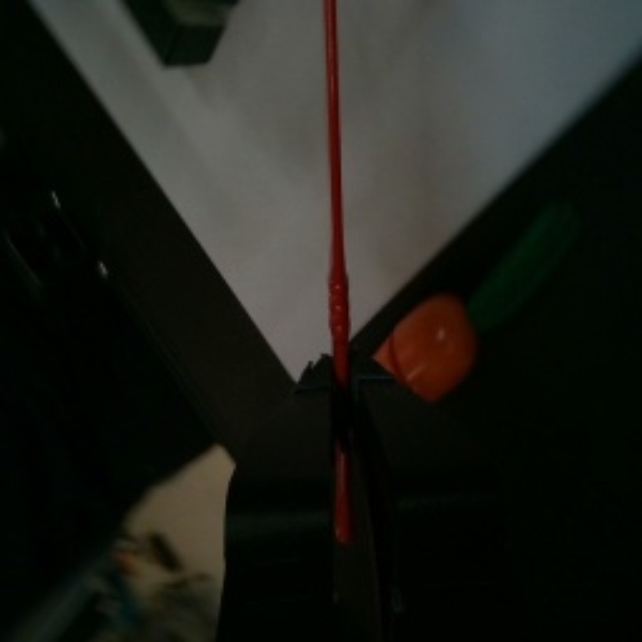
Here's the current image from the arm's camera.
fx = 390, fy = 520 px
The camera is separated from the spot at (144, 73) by 0.248 m.
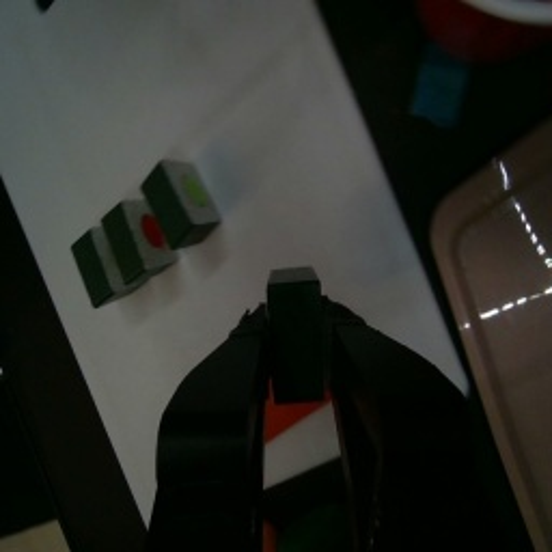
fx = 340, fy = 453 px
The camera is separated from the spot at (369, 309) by 0.202 m.
